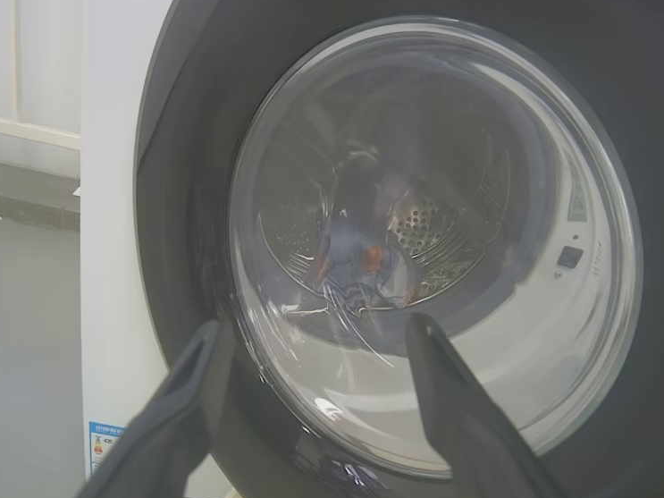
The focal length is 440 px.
**Question:** whether point [4, 405] is farther from the viewer than point [4, 137]
**Answer:** no

**Question:** whether point [138, 164] is farther from the viewer than point [46, 469]
**Answer:** no

**Question:** whether point [92, 202] is farther from the viewer than point [516, 16]
**Answer:** yes

**Question:** Please tell me the depth of point [104, 82] as seen from the camera. (Unit: m) Just the number.
**Answer:** 0.381

**Question:** Say how far point [46, 469] is from point [516, 16]. (Unit: m) Just the number.
**Answer:** 0.762

